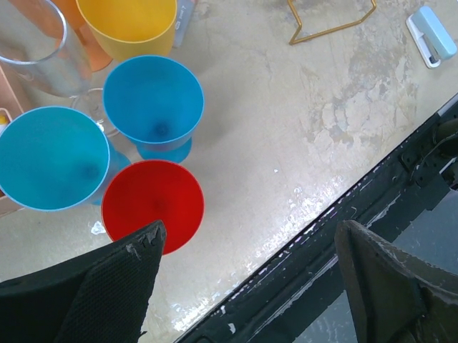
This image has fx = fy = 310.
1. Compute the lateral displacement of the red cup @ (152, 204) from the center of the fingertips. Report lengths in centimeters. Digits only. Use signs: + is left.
13.3
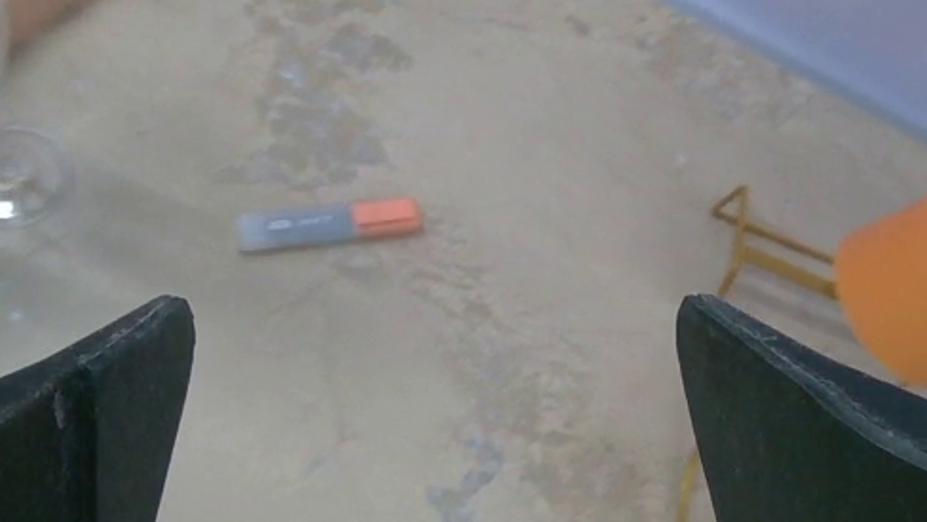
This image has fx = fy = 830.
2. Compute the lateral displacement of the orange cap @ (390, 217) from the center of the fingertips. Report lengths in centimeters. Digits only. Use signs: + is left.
3.2
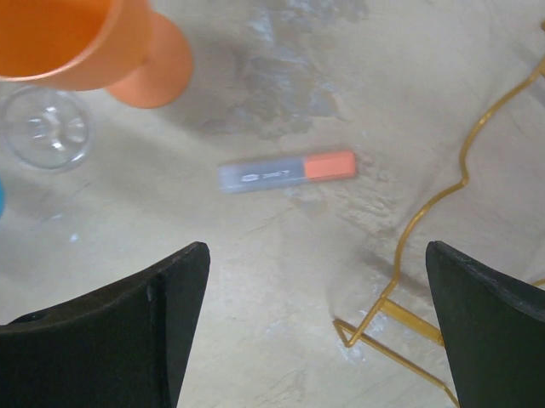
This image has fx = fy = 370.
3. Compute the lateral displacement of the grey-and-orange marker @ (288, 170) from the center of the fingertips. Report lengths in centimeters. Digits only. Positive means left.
2.6
